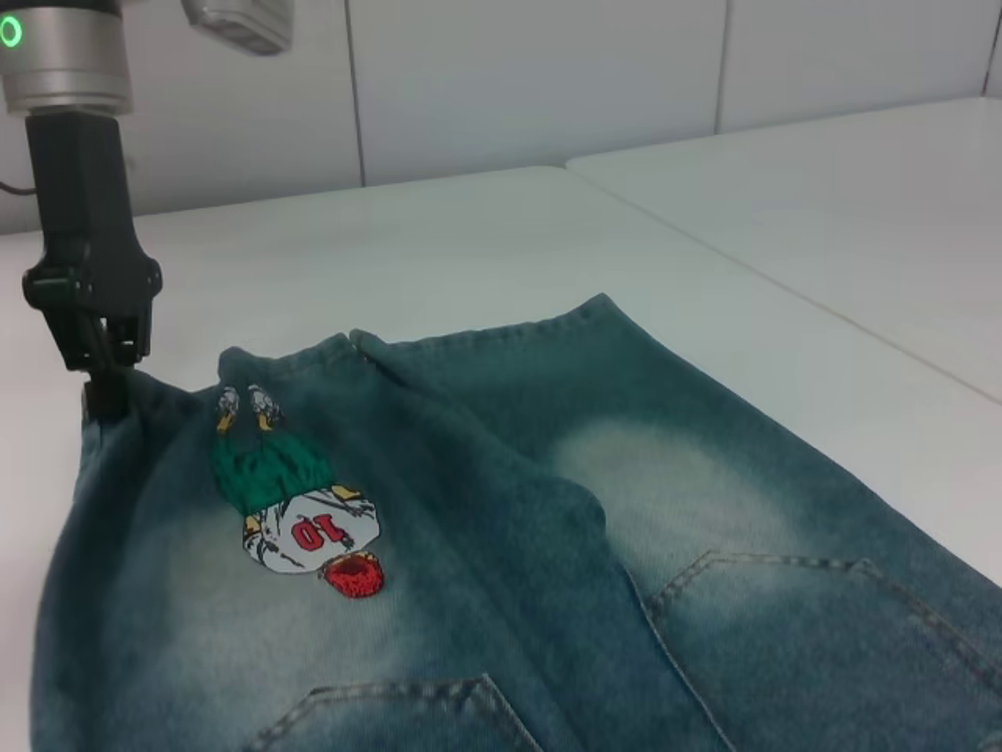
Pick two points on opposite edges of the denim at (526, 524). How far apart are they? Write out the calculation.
Actual size ~ 35.8 cm
Edge pixels: (66, 524), (910, 524)
Apparent size = 910 - 66 = 844 px
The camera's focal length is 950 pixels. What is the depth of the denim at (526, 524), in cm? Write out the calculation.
Depth = focal length * actual size / apparent size = 950 * 35.8 / 844 = 40.3 cm
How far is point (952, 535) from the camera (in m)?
0.41
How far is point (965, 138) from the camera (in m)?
0.97
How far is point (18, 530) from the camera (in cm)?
42.4
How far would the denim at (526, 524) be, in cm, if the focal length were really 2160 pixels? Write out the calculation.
Depth = focal length * actual size / apparent size = 2160 * 35.8 / 844 = 91.6 cm
